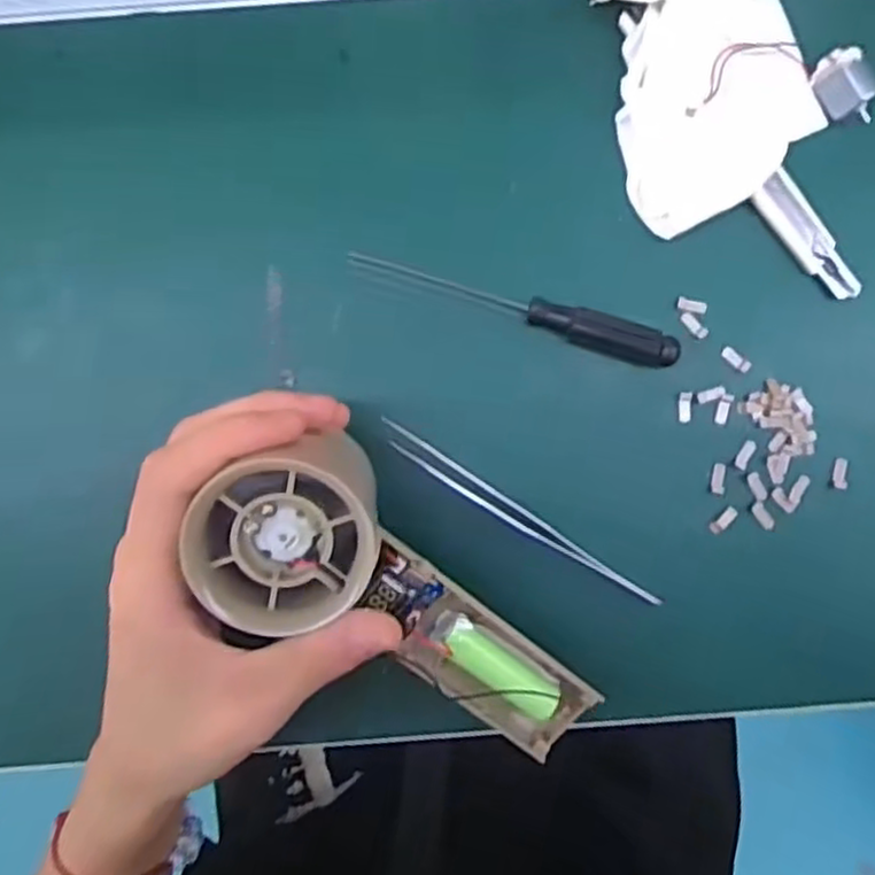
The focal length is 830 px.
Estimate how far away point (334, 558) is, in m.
0.27
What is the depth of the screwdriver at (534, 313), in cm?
32.8
